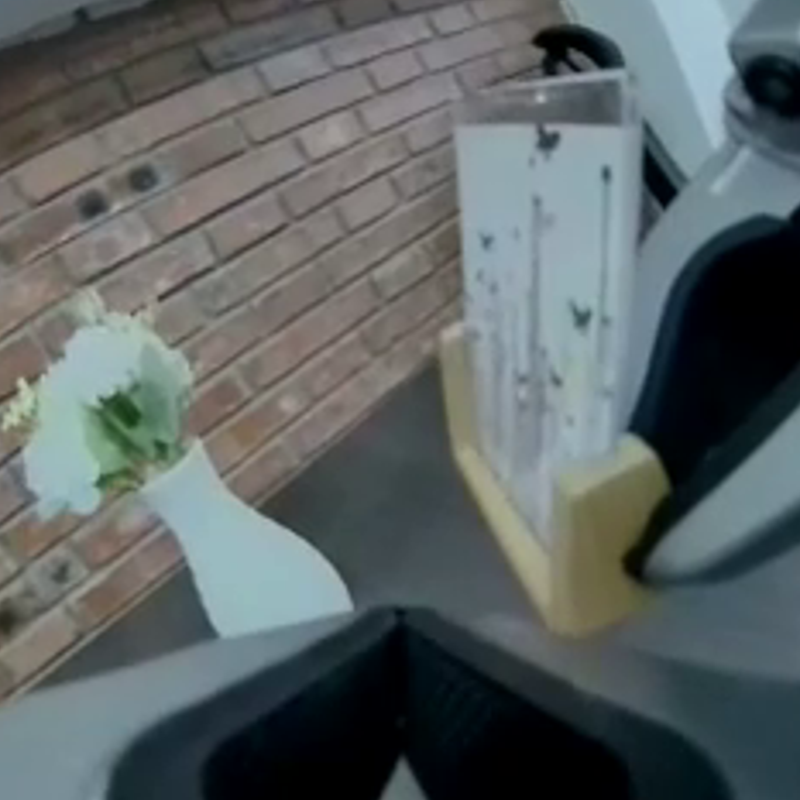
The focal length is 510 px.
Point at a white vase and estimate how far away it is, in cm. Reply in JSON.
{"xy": [259, 581], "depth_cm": 35.7}
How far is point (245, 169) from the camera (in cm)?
68.0
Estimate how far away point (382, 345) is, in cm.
79.1
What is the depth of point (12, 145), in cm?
52.9
